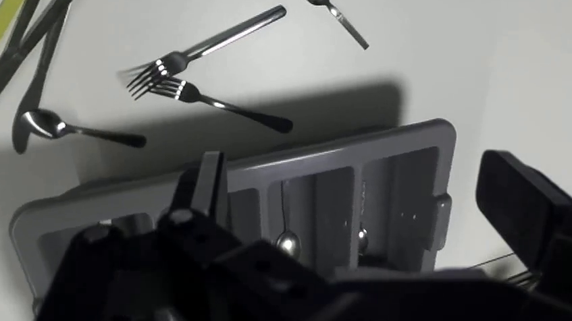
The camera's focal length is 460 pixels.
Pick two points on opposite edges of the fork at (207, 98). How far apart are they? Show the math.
Real size ≈ 18.7 cm
Endpoints: (157, 83), (292, 124)
Apparent size = sqrt((292 - 157)^2 + (124 - 83)^2) = 141 px
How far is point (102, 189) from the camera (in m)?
0.47
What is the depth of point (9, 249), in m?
0.57
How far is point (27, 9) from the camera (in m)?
0.46
